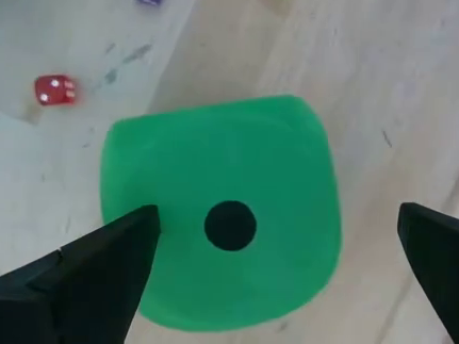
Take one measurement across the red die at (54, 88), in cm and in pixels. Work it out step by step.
True size: about 1.4 cm
Edges: (54, 74), (56, 104)
Size in pixels = sqrt((56 - 54)^2 + (104 - 74)^2) = 30 px
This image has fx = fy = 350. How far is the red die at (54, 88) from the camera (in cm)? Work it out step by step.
Distance = focal length * true size / size in pixels = 350 * 1.4 / 30 = 16.3 cm
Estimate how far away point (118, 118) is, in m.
0.17
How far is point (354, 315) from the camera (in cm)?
20.4
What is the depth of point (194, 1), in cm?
17.0
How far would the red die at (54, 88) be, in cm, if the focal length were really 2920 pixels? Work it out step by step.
Distance = focal length * true size / size in pixels = 2920 * 1.4 / 30 = 136.3 cm
